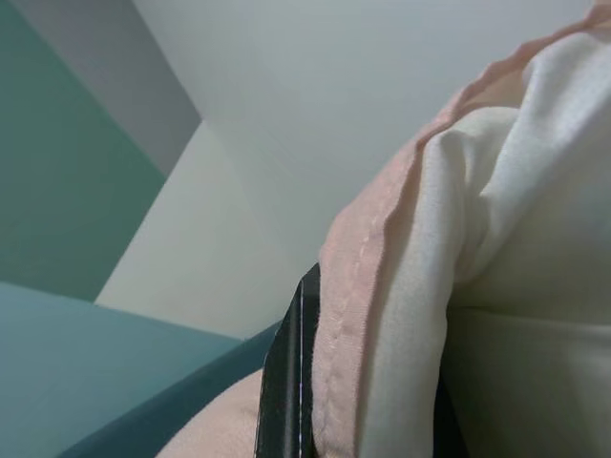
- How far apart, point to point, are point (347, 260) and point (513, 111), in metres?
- approx. 0.04 m
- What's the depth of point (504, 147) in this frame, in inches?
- approx. 3 in
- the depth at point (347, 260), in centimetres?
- approx. 7 cm
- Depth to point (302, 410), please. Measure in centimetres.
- approx. 6 cm
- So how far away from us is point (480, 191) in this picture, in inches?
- approx. 3 in
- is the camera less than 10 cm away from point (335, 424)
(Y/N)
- Y
